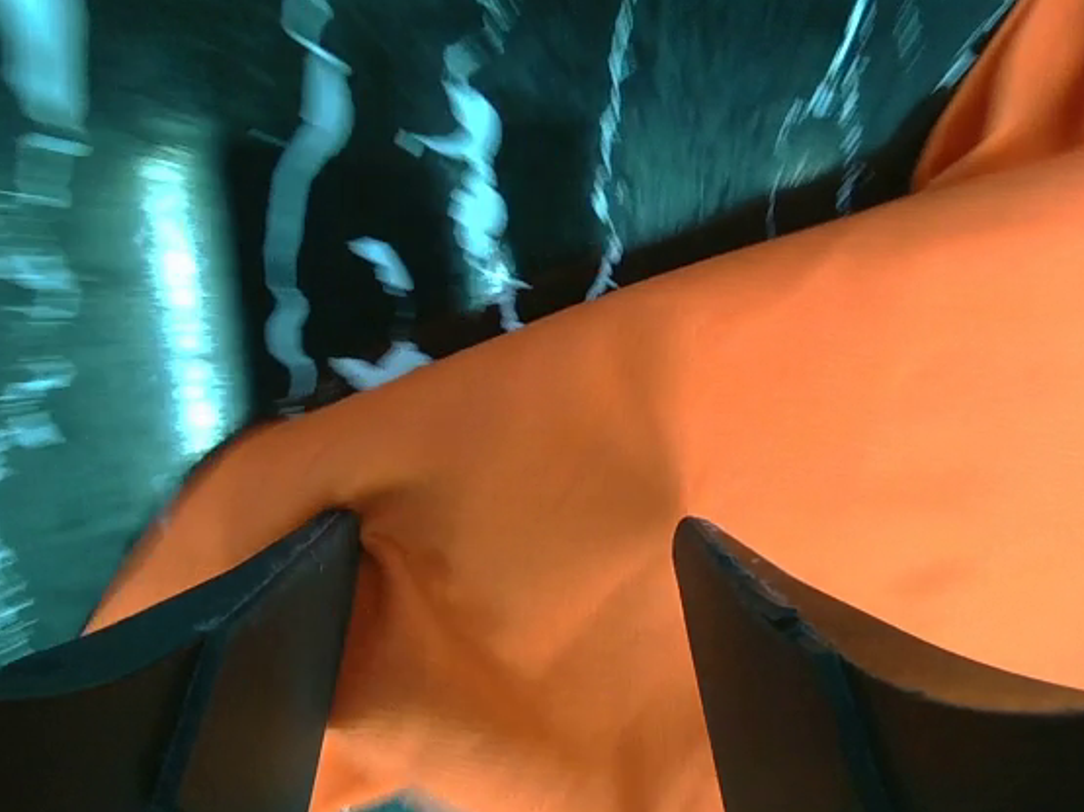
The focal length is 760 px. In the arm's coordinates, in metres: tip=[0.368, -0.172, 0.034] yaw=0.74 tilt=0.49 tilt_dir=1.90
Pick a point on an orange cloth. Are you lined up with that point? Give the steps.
Orange cloth: at (899, 395)
Spot straight below the gripper: (516, 535)
Gap right in the image ≈ 0.072 m
Gap up in the image ≈ 0.027 m
Image right, in the arm's axes = (cos(yaw), sin(yaw)) = (cos(0.74), sin(0.74)) = (0.738, 0.674)
Image up, in the arm's axes = (-sin(yaw), cos(yaw)) = (-0.674, 0.738)
Move = gap right × image right + gap up × image up = 0.072 × (0.738, 0.674) + 0.027 × (-0.674, 0.738) = (0.035, 0.068) m
Goal = tip + move = (0.368, -0.172) + (0.035, 0.068) = (0.403, -0.104) m
Length of the move = √(0.035² + 0.068²) = 0.076 m
Lined up (within 0.02 m)? 0.076 ≥ 0.02, so no
